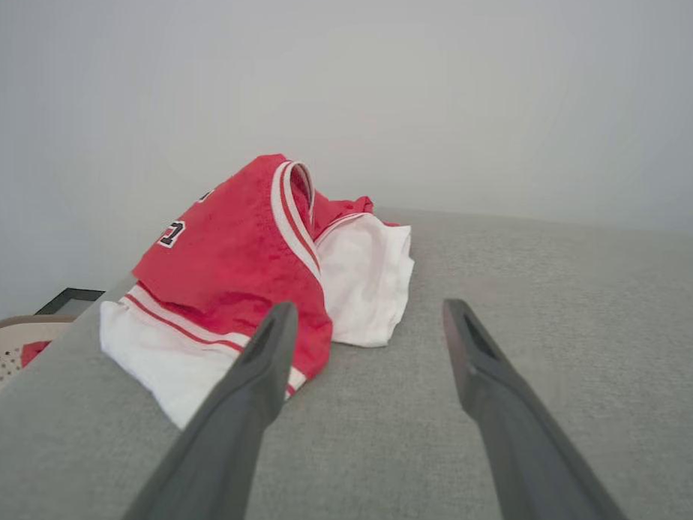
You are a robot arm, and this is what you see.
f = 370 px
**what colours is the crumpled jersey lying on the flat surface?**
red and white

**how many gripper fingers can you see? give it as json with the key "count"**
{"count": 2}

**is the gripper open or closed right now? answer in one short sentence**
the gripper is open.

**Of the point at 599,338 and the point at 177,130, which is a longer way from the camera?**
the point at 177,130

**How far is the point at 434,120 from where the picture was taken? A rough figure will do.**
22 inches

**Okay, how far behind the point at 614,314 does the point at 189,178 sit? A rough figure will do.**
14 inches

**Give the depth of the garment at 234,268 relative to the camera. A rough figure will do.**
10 inches

